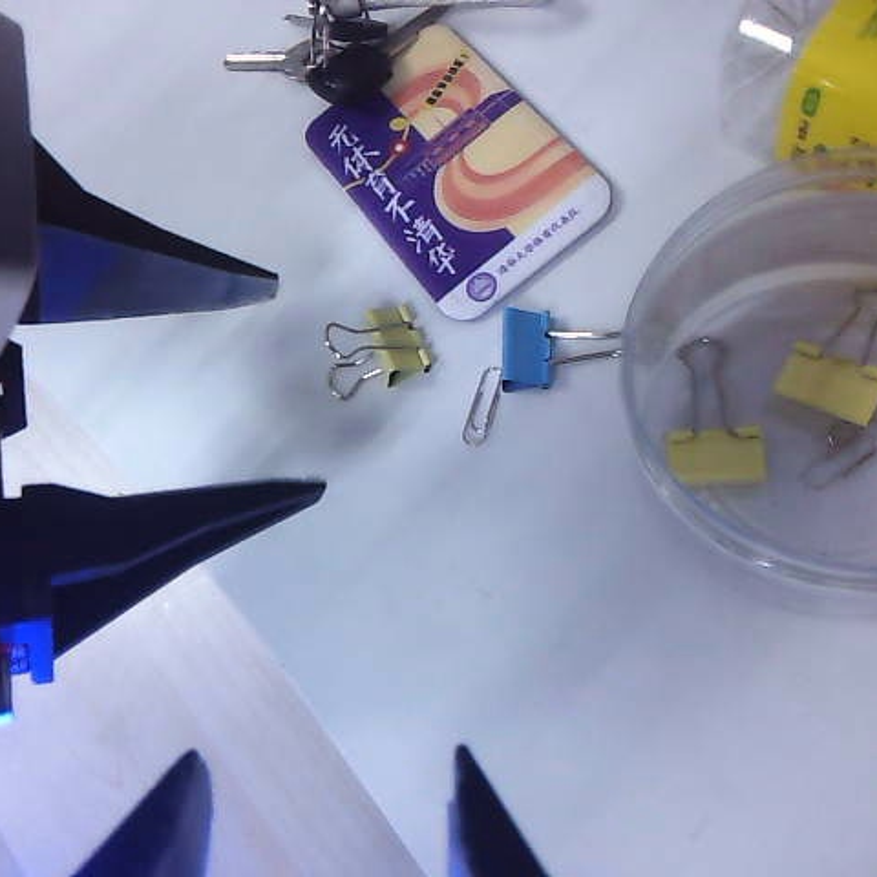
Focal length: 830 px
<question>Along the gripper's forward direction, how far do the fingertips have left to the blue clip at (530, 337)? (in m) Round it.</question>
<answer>approx. 0.18 metres</answer>
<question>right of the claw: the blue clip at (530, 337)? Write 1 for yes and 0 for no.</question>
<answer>1</answer>
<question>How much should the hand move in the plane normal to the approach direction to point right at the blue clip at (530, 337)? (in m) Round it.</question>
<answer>right 0.04 metres / down 0.03 metres</answer>
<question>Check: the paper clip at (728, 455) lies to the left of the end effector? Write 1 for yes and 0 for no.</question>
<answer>0</answer>
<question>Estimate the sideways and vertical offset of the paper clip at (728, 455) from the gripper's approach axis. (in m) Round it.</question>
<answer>right 0.09 metres / down 0.04 metres</answer>
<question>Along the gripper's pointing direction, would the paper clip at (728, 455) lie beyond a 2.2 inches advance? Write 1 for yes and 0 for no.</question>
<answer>1</answer>
